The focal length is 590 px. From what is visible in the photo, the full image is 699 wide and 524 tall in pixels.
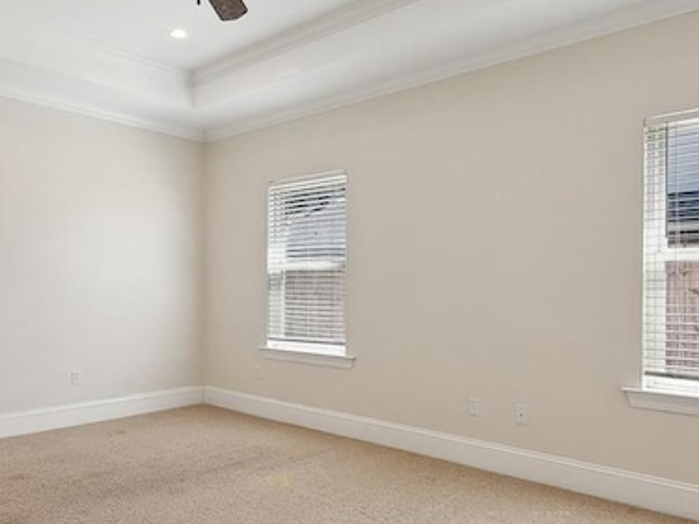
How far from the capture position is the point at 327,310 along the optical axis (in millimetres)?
5147

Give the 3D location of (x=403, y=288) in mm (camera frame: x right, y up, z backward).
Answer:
(389, -205, -4602)

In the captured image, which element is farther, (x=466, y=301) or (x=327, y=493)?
(x=466, y=301)

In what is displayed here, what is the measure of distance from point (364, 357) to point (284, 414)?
3.45 ft

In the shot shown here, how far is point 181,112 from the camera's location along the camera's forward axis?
5.34 meters

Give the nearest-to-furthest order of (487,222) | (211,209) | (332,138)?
1. (487,222)
2. (332,138)
3. (211,209)

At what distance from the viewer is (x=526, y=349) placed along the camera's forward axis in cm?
400

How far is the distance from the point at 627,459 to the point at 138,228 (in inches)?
169

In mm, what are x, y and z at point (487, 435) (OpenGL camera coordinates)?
(911, -1177, -4125)

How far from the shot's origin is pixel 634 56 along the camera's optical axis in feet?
12.1

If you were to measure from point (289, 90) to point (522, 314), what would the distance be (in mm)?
2483

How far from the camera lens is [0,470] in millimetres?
3556

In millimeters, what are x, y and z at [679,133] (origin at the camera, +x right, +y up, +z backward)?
(1786, 698, -3597)

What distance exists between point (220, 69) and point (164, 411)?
10.4 ft

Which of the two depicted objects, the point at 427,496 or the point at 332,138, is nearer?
the point at 427,496

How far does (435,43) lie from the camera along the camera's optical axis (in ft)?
13.3

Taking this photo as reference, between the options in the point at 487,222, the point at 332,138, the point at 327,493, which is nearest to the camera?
the point at 327,493

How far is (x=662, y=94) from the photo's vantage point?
3604 mm

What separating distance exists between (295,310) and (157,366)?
4.92 ft

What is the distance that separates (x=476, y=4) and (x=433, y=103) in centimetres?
95

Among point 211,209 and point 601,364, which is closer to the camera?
point 601,364

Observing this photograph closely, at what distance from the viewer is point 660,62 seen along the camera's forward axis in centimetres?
362

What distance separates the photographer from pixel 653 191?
11.9ft
